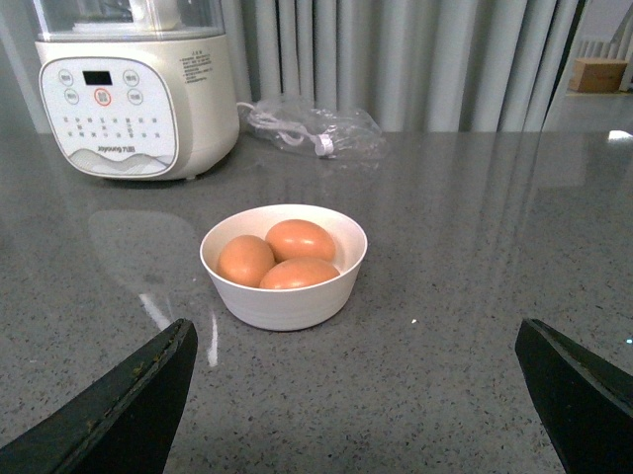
For the white bowl, is its width over 0.2 metres?
No.
